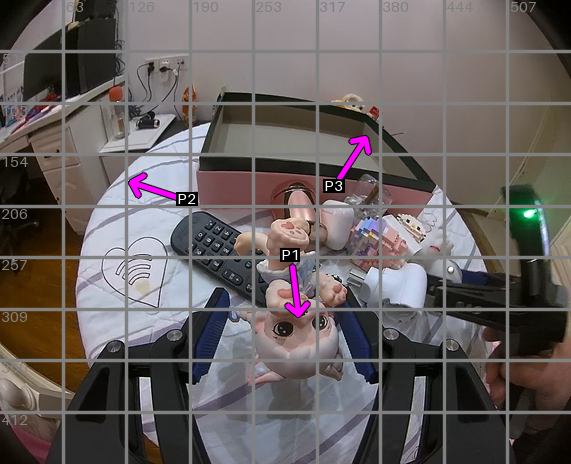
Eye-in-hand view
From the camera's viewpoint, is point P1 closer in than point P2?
Yep.

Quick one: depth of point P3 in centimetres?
~38.1 cm.

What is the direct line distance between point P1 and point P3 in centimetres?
~40.2 cm.

